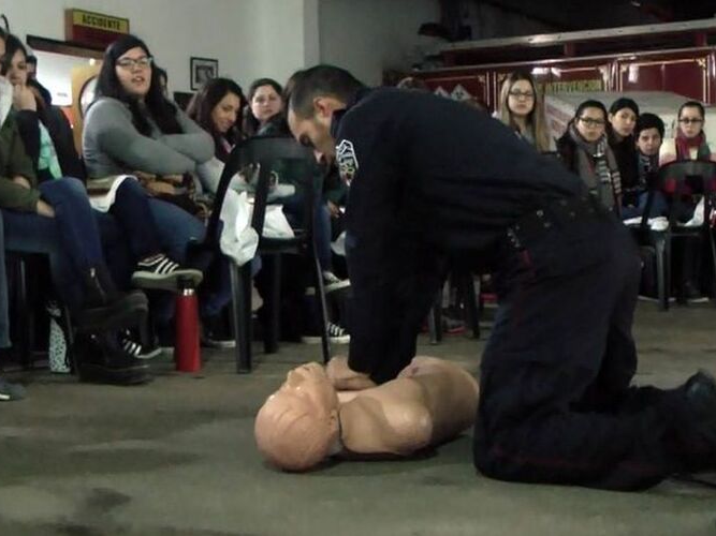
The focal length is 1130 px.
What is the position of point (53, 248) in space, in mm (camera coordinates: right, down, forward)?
(-868, -57, 3207)

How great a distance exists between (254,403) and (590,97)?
7.00m

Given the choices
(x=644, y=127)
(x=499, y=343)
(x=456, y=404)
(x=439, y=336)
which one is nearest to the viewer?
(x=499, y=343)

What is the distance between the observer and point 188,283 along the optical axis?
345 centimetres

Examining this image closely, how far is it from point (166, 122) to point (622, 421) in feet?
8.14

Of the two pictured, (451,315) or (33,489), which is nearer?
(33,489)

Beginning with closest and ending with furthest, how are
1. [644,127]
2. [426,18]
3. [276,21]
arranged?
1. [644,127]
2. [276,21]
3. [426,18]

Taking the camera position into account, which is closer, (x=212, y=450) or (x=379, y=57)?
(x=212, y=450)

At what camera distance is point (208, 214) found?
12.7 ft

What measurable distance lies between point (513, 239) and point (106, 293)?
61.5 inches

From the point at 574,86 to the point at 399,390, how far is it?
8.58 m

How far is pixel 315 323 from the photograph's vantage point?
4.40 metres

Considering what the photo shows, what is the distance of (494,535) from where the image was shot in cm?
160

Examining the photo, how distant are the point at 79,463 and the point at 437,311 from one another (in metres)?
2.24

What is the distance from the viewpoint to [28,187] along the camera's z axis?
11.0 feet

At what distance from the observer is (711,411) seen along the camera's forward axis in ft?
6.12

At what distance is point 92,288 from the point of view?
124 inches

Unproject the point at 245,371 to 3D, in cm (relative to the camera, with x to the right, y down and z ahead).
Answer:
(-34, 31, 341)

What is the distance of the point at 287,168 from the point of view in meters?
3.64

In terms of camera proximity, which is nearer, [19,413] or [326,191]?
[19,413]

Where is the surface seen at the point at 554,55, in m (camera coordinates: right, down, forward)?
(1.91, -2.08, 11.01)

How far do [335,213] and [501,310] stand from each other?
2465 millimetres

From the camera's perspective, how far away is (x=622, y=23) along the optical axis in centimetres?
1448
